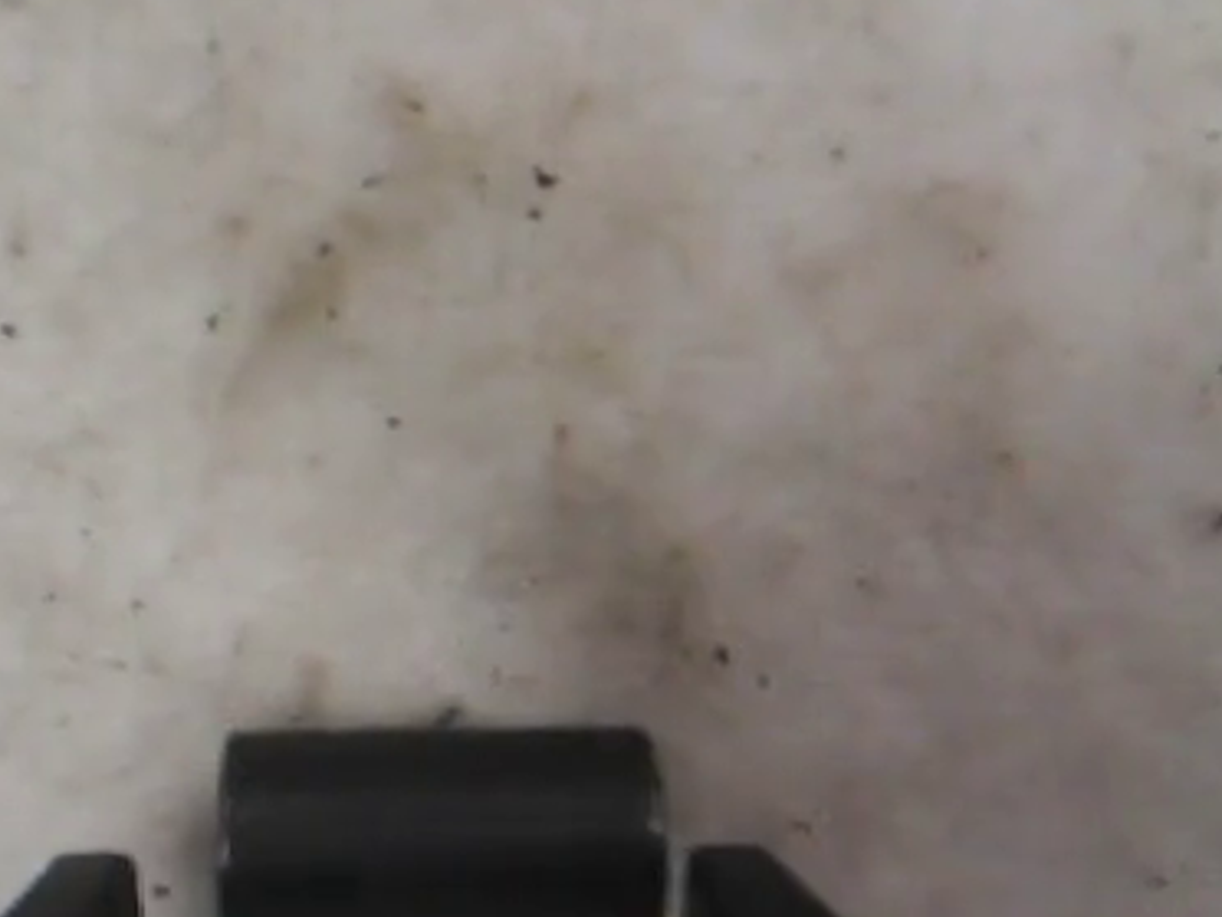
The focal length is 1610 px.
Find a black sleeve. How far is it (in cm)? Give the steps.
Position in the image: (438, 843)
Edges: (221, 843), (665, 843)
Size in the image = 665 - 221 = 444 px
True size ~ 3.4 cm
Depth = focal length * true size / size in the image = 1610 * 3.4 / 444 = 12.3 cm
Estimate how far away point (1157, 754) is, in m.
0.14
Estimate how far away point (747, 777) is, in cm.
13.7
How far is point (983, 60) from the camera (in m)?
0.13
